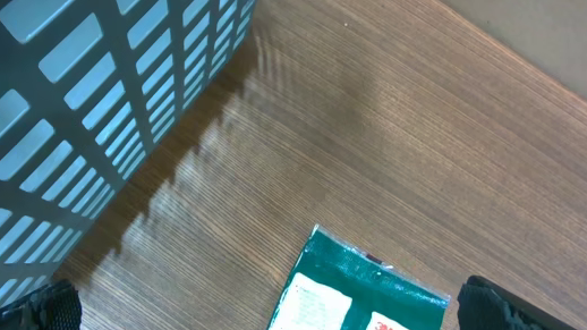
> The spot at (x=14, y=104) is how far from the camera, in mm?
approximately 115 millimetres
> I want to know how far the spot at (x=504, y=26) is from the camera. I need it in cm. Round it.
approximately 44 centimetres
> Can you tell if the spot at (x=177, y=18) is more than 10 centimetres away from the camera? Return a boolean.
true
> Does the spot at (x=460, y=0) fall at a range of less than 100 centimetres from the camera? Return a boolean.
true
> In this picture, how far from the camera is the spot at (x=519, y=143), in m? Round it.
approximately 0.41 metres
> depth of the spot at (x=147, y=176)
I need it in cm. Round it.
approximately 32 centimetres
